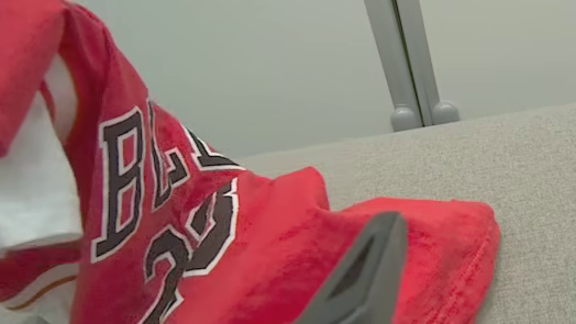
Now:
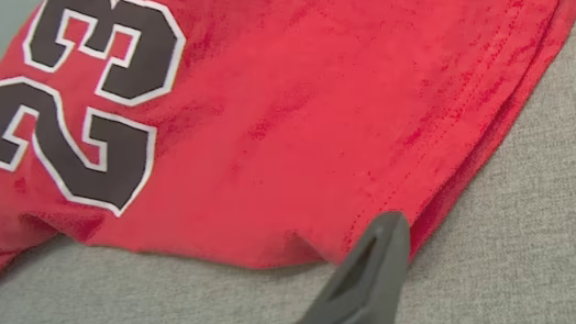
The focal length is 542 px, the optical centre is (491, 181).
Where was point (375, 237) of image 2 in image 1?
on the gripper
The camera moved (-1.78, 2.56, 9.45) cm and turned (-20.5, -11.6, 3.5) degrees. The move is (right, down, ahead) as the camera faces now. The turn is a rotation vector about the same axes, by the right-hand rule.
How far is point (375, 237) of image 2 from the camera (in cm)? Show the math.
In image 1: it moves with the camera, so can't triangulate
Depth by eye ≈ 9.8 cm
